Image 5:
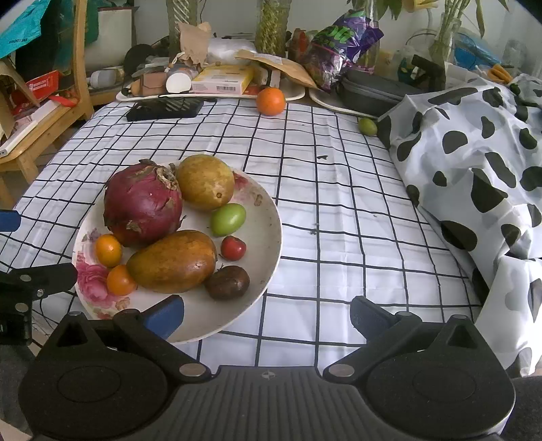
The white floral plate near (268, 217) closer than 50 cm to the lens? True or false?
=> true
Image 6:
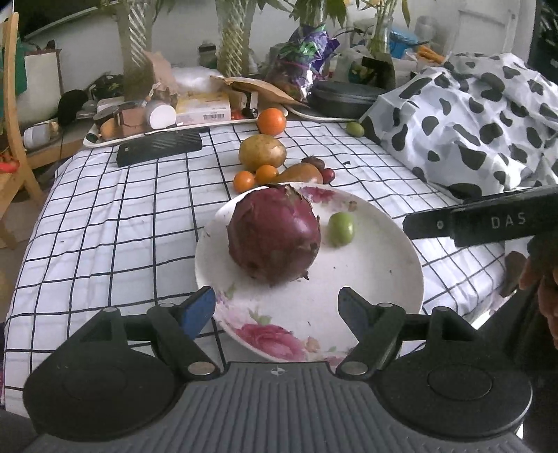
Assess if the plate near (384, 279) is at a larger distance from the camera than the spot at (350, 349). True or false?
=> true
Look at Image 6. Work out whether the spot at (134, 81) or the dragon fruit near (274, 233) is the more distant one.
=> the spot at (134, 81)
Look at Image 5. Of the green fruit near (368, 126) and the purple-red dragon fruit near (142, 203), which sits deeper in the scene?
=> the green fruit
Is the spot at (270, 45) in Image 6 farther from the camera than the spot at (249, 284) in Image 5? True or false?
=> true
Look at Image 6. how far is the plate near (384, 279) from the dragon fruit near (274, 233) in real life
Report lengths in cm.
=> 12.4 cm
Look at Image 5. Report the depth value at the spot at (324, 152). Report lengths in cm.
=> 34.7 cm
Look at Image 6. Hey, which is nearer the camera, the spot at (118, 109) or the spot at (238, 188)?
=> the spot at (238, 188)
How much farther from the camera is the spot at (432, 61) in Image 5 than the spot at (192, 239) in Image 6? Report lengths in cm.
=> 15.8 cm
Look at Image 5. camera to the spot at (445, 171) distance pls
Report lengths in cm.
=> 28.9 cm
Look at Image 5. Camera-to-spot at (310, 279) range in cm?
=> 22.7 cm
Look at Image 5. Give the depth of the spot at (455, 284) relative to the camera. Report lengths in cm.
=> 22.9 cm
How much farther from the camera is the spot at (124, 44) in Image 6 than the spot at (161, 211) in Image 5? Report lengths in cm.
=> 19.6 cm
